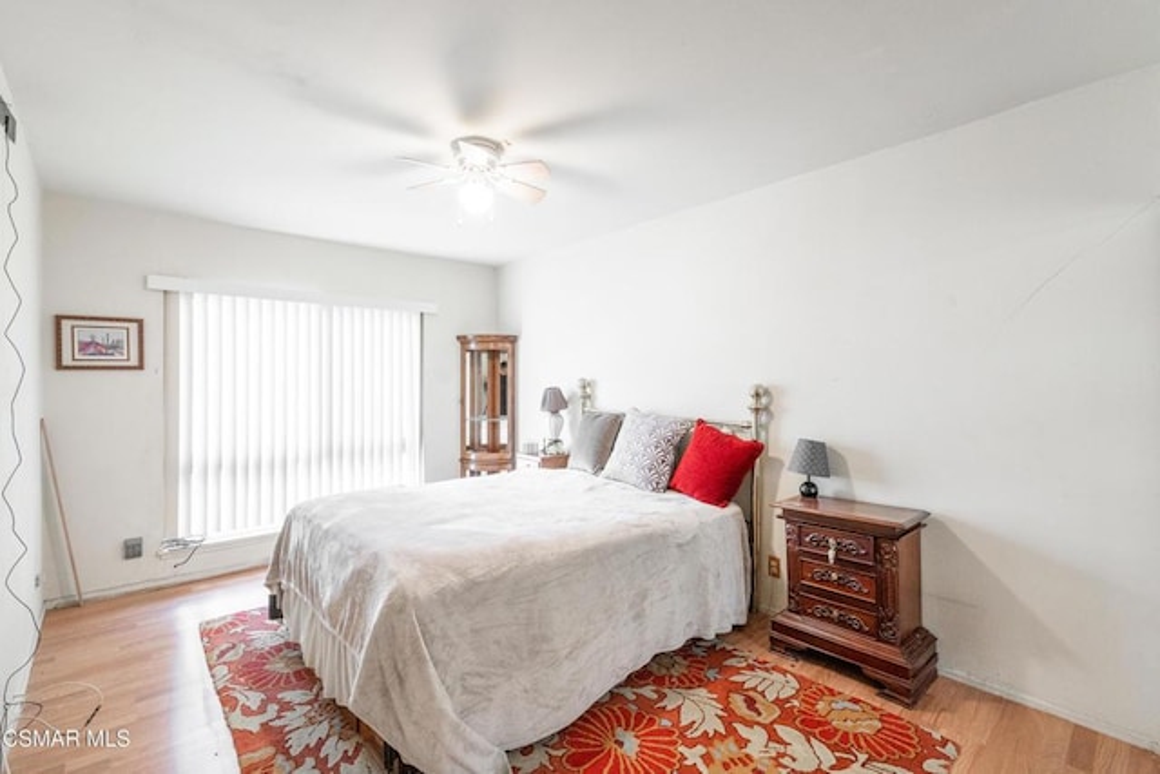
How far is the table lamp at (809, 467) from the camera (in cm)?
265.2
